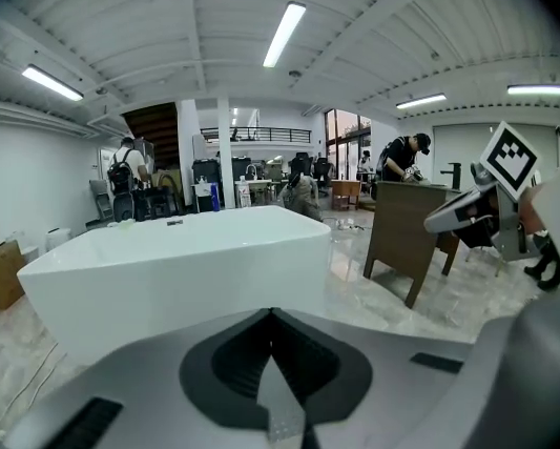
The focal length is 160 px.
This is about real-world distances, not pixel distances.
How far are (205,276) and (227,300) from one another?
0.118 meters

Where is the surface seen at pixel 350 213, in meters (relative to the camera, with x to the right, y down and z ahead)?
(1.614, -0.249, 3.531)

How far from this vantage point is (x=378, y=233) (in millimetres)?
1053

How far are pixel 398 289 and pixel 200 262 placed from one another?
1306mm

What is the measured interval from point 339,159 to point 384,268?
18.431 feet

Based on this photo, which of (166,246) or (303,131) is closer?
(166,246)

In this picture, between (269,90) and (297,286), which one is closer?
(297,286)

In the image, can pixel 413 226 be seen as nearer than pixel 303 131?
Yes

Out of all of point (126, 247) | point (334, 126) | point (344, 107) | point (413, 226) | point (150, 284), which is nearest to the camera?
point (150, 284)

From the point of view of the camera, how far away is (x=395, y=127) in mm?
3900

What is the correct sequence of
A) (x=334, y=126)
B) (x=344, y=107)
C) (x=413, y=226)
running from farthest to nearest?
(x=334, y=126) > (x=344, y=107) > (x=413, y=226)

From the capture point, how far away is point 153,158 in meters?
2.835

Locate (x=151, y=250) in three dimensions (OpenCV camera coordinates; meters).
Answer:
(-0.397, 0.079, 0.402)

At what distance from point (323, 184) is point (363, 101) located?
2402mm

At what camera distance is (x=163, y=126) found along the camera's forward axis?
9.275ft

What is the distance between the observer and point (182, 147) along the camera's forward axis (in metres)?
2.711

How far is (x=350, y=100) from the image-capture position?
10.440ft

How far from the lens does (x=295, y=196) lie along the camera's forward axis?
2.626 metres

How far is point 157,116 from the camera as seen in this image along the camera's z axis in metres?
2.562

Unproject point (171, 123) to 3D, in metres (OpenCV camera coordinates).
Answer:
(-2.432, -2.378, 2.864)

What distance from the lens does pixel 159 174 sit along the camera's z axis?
98.66 inches

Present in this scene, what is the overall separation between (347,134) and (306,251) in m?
6.406

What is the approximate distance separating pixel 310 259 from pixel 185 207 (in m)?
3.209
